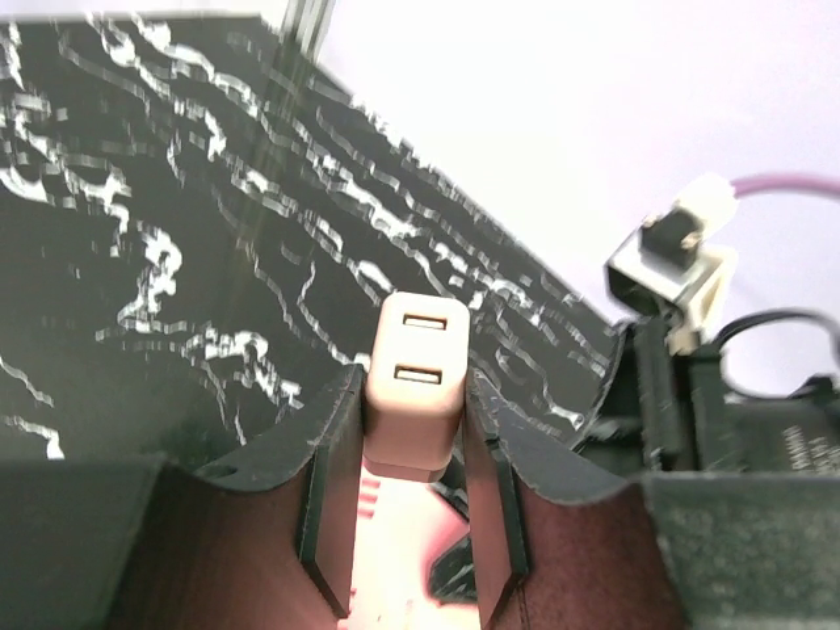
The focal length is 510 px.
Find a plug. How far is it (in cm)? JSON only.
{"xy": [415, 387], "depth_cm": 13.2}
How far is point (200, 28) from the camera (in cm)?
41.8
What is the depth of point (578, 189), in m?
0.442
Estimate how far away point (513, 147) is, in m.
0.454
